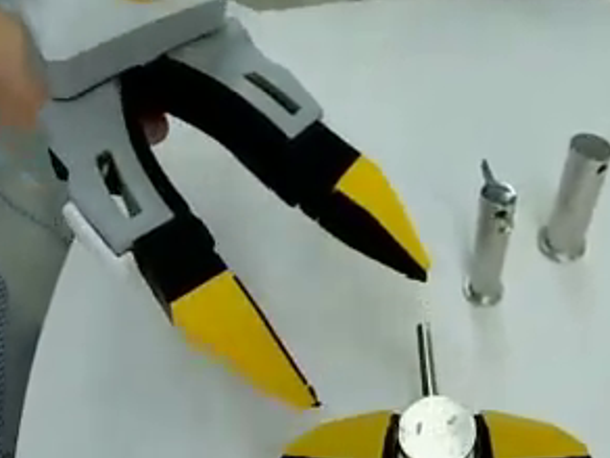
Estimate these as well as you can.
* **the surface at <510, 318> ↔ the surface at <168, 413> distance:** 16 centimeters.
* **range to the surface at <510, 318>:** 18 centimeters.
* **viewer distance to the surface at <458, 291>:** 19 centimeters.
